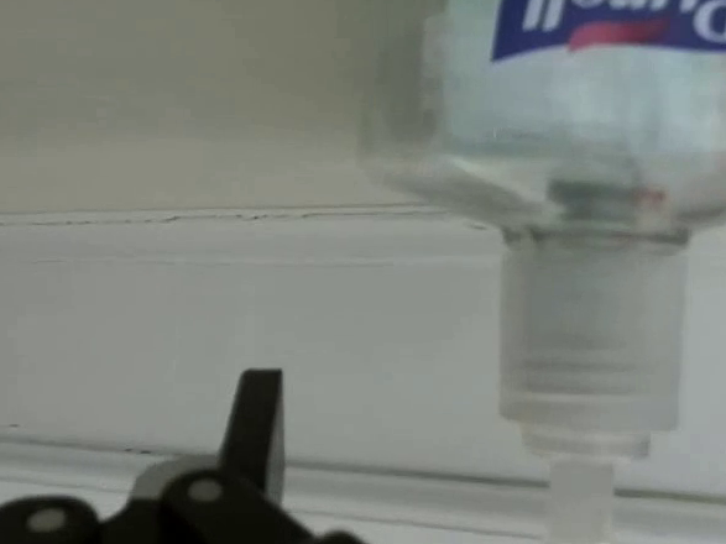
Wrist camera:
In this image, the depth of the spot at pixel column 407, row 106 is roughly 127mm.
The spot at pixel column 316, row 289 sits 246mm from the camera.
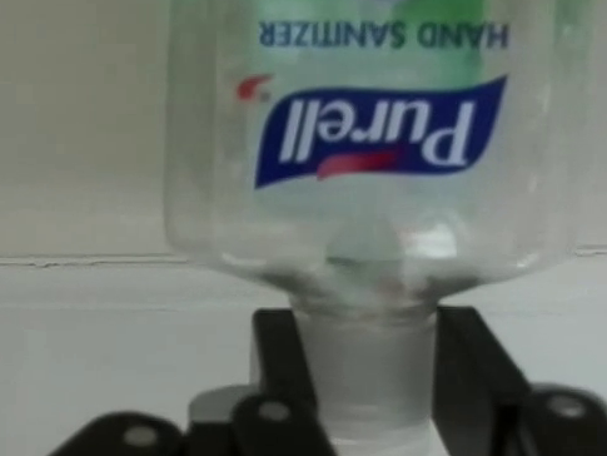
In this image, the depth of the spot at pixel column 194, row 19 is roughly 134mm.
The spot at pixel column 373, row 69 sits 128mm from the camera.
